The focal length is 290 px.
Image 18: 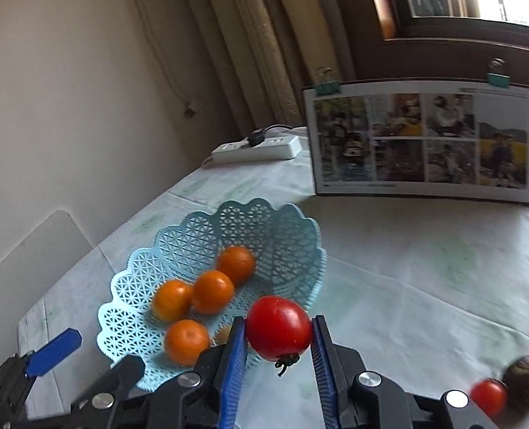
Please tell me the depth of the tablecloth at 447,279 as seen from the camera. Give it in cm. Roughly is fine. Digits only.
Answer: 21
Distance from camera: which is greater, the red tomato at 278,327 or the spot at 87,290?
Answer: spot at 87,290
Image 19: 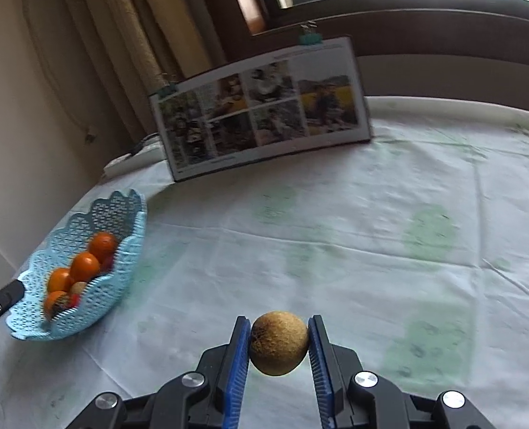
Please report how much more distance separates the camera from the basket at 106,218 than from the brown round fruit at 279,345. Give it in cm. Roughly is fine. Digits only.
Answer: 24
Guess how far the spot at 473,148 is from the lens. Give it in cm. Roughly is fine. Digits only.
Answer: 27
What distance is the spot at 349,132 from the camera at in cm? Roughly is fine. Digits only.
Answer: 35
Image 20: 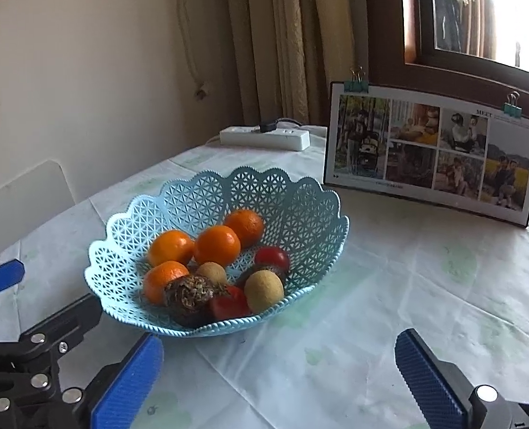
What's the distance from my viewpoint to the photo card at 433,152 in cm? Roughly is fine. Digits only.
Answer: 31
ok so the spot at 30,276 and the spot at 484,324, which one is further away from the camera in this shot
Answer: spot at 30,276
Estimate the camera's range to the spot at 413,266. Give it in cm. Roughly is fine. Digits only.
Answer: 24
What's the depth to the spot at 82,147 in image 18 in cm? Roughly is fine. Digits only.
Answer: 67
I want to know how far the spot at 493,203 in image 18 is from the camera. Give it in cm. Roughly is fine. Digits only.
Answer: 26
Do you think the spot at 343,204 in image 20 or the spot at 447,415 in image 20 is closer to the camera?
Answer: spot at 447,415 in image 20
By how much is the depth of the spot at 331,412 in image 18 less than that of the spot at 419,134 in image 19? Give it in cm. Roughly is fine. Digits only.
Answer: 26
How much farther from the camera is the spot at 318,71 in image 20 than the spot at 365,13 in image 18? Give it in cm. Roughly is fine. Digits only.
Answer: 15
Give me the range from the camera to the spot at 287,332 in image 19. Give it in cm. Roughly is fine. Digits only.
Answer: 11
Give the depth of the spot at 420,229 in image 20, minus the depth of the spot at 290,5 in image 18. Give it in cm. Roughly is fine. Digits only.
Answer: -32
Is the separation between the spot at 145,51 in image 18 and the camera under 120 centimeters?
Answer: yep
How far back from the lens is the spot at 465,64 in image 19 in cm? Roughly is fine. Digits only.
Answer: 48
